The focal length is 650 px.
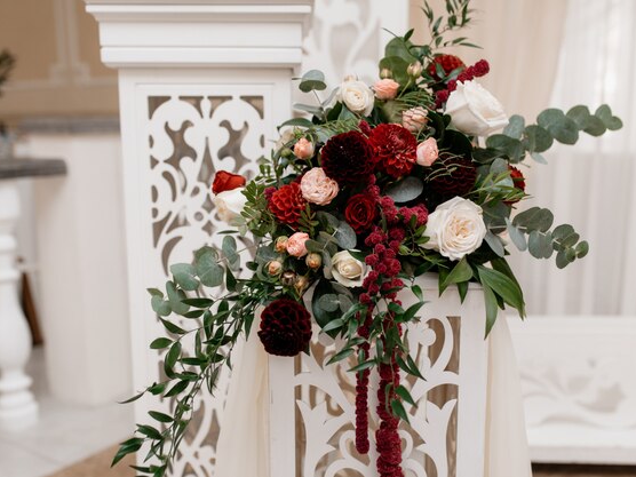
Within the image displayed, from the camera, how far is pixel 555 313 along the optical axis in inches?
106

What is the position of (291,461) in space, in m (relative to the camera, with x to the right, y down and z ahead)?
(-0.04, 0.35, 1.00)

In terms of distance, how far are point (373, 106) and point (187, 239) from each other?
0.48 metres

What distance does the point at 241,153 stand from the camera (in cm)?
128

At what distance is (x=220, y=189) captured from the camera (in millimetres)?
1030

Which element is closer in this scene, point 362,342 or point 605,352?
point 362,342

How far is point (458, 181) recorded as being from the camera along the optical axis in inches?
36.4

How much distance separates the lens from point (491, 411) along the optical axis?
1049 millimetres

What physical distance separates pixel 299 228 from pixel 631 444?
1528 millimetres

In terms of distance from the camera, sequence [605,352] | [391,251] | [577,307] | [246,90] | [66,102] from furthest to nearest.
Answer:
[66,102], [577,307], [605,352], [246,90], [391,251]

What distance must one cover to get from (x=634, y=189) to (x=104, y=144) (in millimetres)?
2124

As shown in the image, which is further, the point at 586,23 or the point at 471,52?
the point at 586,23

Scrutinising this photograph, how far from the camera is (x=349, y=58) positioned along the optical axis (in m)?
1.89

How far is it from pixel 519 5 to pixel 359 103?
4.13 ft

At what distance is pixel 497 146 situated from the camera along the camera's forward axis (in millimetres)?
1035

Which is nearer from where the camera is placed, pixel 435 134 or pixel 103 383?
pixel 435 134

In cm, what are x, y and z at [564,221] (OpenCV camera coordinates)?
(100, -7, 262)

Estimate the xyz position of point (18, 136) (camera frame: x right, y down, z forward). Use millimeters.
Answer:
(-2044, -696, 4421)

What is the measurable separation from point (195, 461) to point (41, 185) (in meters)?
1.64

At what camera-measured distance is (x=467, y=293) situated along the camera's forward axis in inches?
37.4

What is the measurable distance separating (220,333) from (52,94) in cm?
463

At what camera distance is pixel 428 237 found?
2.99 ft

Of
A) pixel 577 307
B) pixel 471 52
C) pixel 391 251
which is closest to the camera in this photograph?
pixel 391 251
